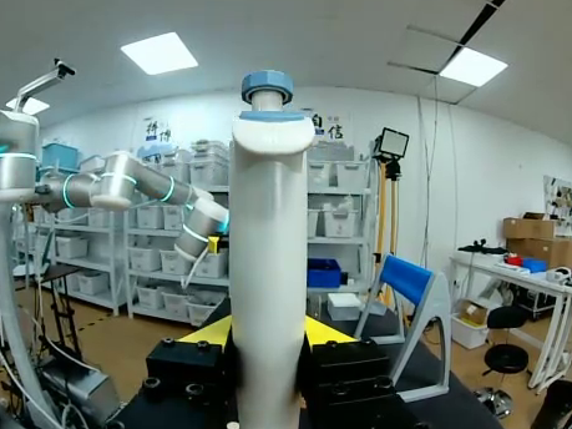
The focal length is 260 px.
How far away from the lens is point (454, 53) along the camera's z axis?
170.8 centimetres

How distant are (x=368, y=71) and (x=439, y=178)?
4.748ft

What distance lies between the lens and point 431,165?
269.8 cm

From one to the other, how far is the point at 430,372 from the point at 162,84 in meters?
3.34

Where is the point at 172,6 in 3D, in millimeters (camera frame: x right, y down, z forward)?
(-804, -1559, 1360)

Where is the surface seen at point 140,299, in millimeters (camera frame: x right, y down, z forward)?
(-1535, 900, 2370)

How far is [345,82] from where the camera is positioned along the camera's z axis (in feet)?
8.70

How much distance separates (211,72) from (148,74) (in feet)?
2.32

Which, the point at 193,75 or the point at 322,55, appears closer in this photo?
the point at 322,55

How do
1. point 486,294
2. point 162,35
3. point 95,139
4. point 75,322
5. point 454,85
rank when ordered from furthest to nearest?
point 95,139
point 486,294
point 454,85
point 75,322
point 162,35

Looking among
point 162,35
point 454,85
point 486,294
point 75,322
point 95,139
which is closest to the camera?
point 162,35

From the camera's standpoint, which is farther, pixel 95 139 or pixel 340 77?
pixel 95 139

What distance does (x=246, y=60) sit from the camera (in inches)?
88.93

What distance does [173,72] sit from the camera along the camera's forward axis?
235.7cm

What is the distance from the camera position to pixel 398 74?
2.31 m

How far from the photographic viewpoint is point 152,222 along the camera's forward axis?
2347 millimetres

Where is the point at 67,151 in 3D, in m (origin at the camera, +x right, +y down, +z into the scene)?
(-2.990, -0.912, 2.632)

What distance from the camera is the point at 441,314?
39.0 centimetres

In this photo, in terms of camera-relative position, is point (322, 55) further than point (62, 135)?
No

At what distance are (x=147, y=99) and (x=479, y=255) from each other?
4.20m

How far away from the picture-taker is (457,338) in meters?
1.85

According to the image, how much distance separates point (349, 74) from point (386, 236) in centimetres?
175.6

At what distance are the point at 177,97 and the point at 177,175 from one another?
1287mm
